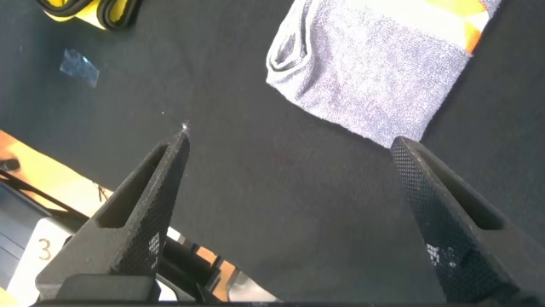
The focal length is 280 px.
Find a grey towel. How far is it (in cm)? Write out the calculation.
Position in the image: (366, 64)
Edge pixels: (283, 21), (446, 93)
Size in the image = sqrt((446 - 283)^2 + (93 - 21)^2) = 178 px
Physical size: about 16.0 cm
Depth = focal length * physical size / size in the image = 280 * 16.0 / 178 = 25.2 cm
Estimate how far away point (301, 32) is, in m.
0.245
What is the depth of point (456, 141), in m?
0.281
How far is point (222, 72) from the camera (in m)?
0.324
